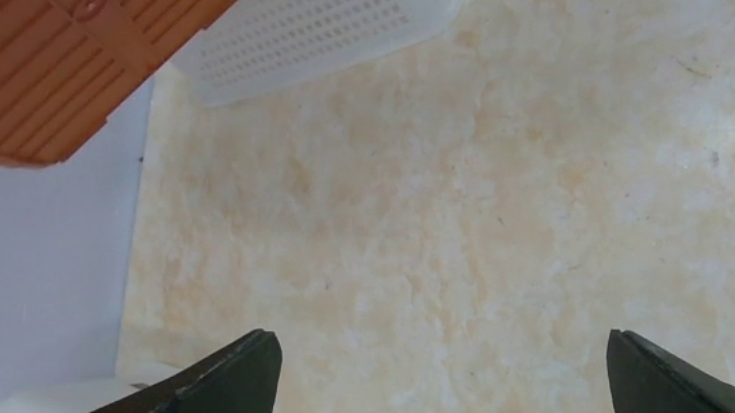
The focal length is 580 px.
Judging by the photo, is the perforated basket located at column 338, row 7 left of the gripper fingertips or right of them? Format: JSON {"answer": "left"}
does moving the perforated basket located at column 338, row 7 to the orange bin located at column 19, row 36 mean bringing it closer to the camera or farther from the camera? Format: JSON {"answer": "closer"}
Toward the orange bin located at column 19, row 36: must the perforated basket located at column 338, row 7 shift left or right in the frame? Format: JSON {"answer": "left"}
